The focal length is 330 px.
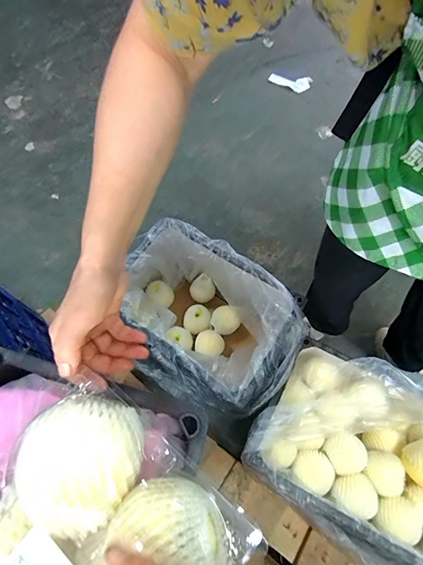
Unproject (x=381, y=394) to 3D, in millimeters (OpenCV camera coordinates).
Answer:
(395, 260, 767)

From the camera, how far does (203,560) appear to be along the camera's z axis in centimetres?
21.0

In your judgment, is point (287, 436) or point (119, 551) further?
point (287, 436)

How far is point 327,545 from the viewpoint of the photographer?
2.530 ft

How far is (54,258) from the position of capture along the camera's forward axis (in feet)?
4.138

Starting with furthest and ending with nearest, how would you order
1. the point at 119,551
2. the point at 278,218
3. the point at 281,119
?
1. the point at 281,119
2. the point at 278,218
3. the point at 119,551

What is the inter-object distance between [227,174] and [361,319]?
2.655 feet

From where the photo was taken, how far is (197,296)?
43.74 inches

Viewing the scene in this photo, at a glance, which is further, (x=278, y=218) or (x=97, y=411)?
(x=278, y=218)

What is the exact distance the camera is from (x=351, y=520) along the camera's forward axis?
0.694 m

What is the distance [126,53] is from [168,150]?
8.6 centimetres

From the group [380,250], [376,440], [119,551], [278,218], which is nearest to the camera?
[119,551]

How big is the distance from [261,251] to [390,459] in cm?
77.0

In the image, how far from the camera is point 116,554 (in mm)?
186

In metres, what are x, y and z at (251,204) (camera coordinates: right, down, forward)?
(0.166, -0.330, 1.397)

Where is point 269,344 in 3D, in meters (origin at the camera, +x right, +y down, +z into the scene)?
(0.149, 0.161, 0.843)

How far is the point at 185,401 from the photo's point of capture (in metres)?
0.907

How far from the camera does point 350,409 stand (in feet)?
2.523

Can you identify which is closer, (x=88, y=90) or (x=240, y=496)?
(x=240, y=496)

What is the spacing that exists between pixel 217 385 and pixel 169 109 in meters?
0.619

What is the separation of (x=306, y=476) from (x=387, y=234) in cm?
58.3

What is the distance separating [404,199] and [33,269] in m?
1.209

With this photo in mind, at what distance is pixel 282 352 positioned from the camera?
83.1 cm
